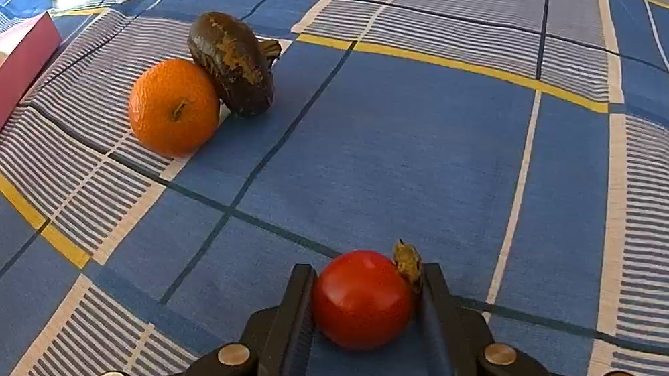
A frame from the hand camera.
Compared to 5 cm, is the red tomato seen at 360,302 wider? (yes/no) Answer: No
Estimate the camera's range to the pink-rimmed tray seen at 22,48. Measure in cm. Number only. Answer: 20.7
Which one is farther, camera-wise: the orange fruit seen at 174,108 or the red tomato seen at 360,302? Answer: orange fruit
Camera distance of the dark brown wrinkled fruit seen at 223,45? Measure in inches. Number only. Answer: 5.7
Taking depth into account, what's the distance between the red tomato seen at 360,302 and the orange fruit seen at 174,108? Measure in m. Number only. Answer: 0.100
